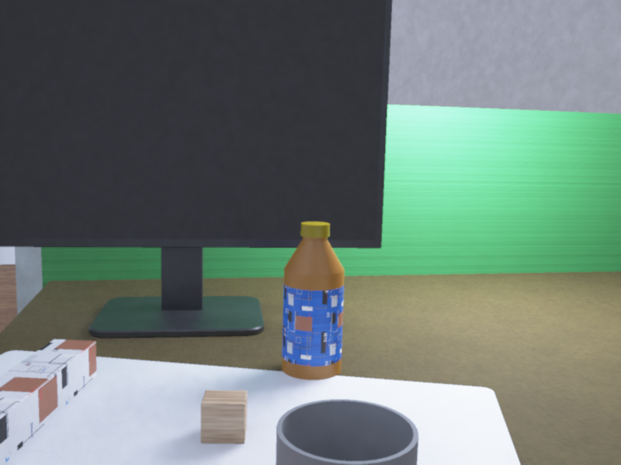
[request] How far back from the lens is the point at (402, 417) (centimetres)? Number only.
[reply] 38.8
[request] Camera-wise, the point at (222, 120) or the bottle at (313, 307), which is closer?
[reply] bottle at (313, 307)
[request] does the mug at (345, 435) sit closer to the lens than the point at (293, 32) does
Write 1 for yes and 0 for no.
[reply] 1
